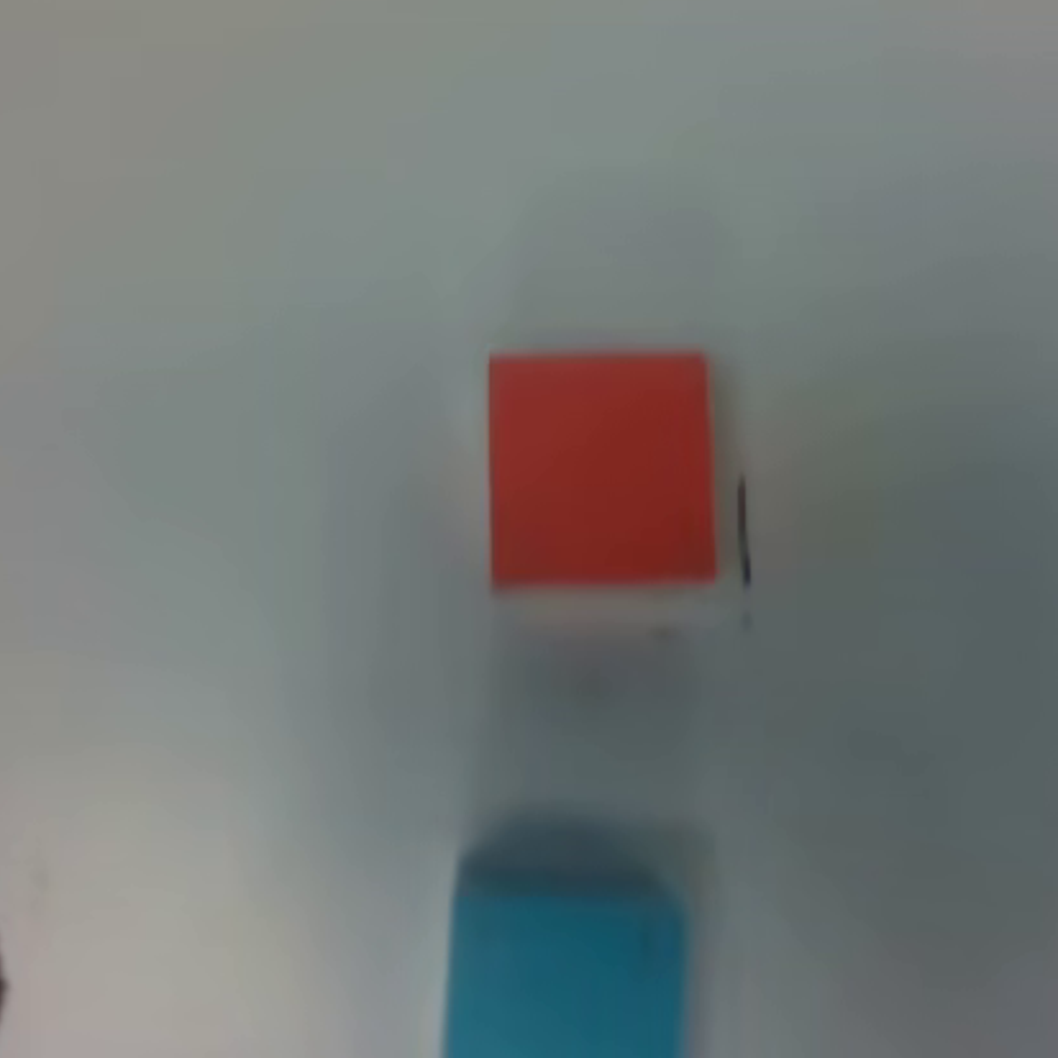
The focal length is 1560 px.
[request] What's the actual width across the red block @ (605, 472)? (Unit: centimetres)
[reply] 3.9
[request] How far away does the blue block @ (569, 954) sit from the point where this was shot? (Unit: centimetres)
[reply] 26.2
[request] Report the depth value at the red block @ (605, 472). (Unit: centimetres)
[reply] 27.2
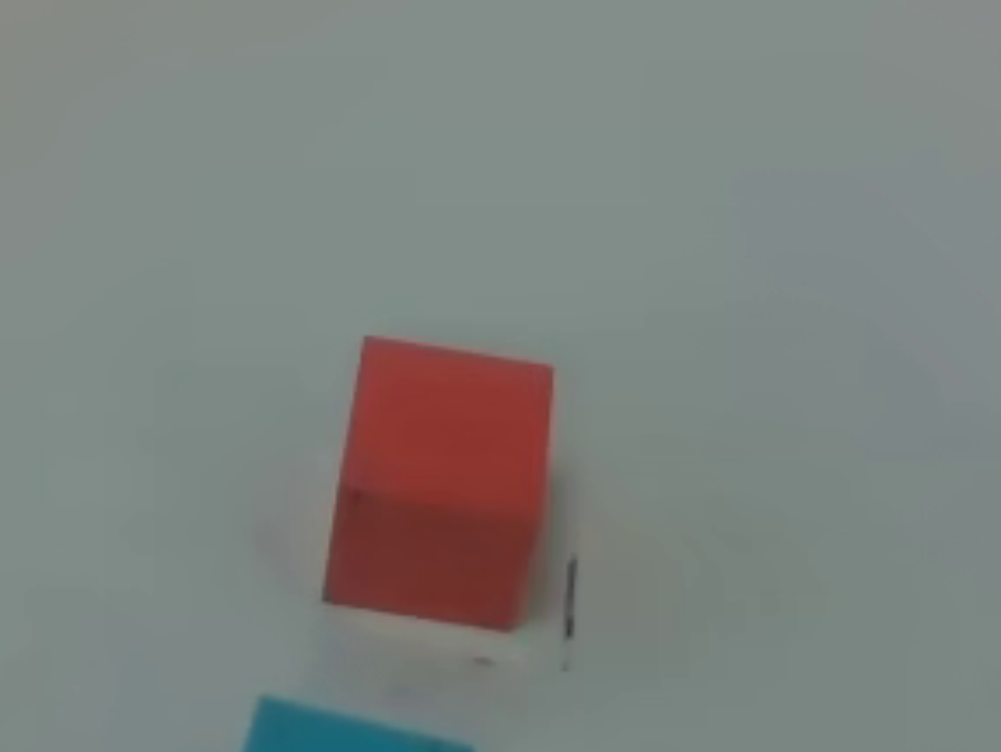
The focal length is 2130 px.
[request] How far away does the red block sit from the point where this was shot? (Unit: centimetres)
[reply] 40.7
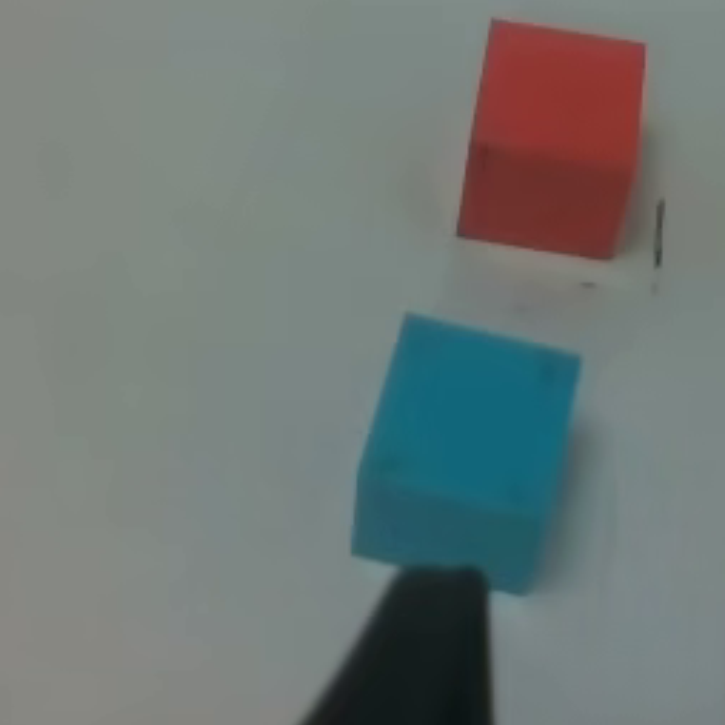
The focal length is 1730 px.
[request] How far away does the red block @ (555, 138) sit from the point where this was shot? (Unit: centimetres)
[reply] 40.6
